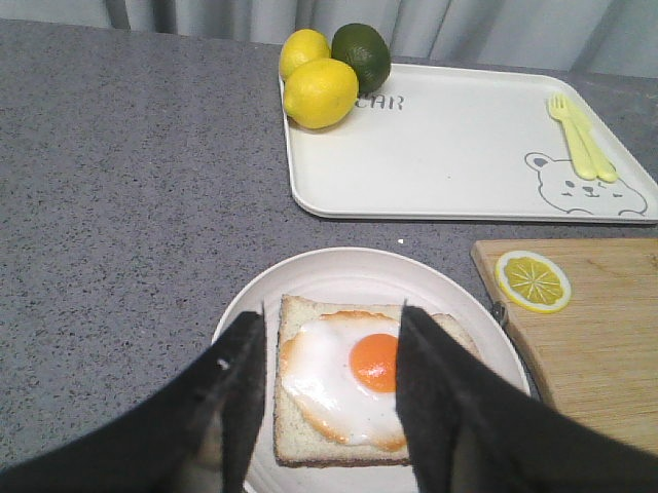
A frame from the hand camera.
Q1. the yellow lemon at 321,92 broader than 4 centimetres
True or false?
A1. true

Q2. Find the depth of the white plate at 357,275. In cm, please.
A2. 37.6 centimetres

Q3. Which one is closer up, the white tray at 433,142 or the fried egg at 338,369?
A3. the fried egg

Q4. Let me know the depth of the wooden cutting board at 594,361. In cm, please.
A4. 34.8 centimetres

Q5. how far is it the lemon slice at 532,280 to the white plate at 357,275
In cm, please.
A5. 13.5 centimetres

